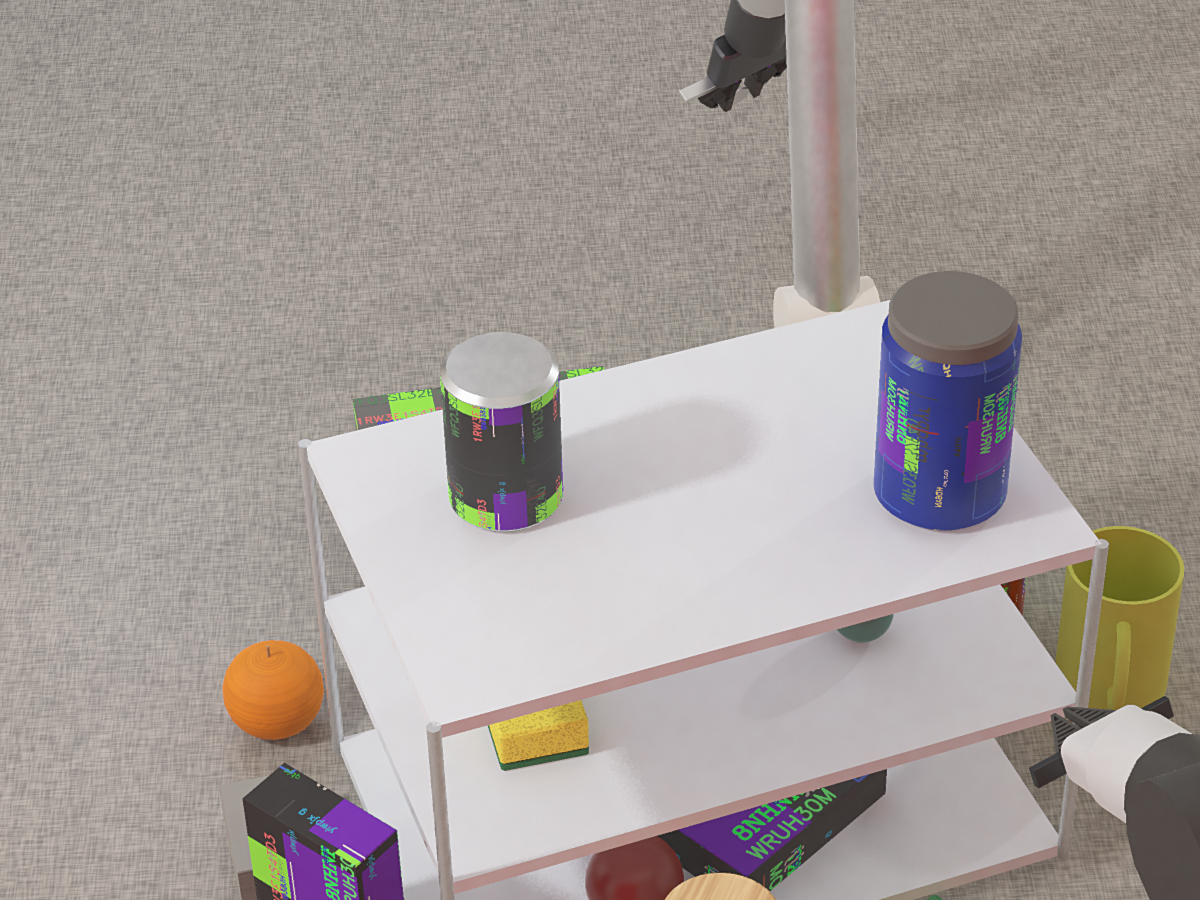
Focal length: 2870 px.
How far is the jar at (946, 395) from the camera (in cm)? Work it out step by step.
True size: about 16.4 cm
Edges: (937, 529), (956, 271)
Size in the image = sqrt((956 - 937)^2 + (529 - 271)^2) = 259 px
Distance = focal length * true size / size in the image = 2870 * 16.4 / 259 = 181.7 cm
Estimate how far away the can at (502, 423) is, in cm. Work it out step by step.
True size: about 12.6 cm
Edges: (497, 332), (508, 531)
Size in the image = sqrt((508 - 497)^2 + (531 - 332)^2) = 199 px
Distance = focal length * true size / size in the image = 2870 * 12.6 / 199 = 181.7 cm
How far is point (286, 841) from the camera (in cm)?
182.2
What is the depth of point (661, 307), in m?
2.484
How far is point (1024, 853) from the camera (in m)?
1.984
